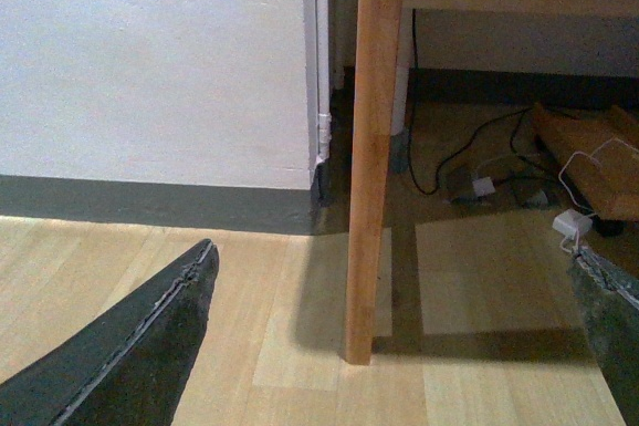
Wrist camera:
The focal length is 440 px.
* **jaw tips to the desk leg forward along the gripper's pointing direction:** 314 mm
